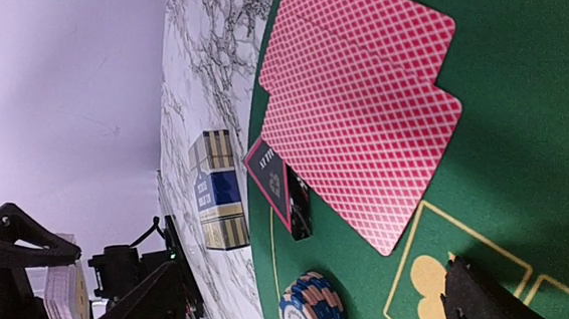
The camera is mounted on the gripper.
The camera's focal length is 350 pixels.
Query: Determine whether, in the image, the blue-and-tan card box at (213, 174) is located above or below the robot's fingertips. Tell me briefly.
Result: The blue-and-tan card box at (213, 174) appears above the robot's fingertips in the image.
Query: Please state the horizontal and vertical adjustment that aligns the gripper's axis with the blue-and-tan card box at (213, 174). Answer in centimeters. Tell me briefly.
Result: Move the gripper 7.3 cm left and 6.1 cm down.
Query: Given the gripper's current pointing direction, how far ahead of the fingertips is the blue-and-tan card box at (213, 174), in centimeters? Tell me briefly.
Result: Roughly 13.6 cm.
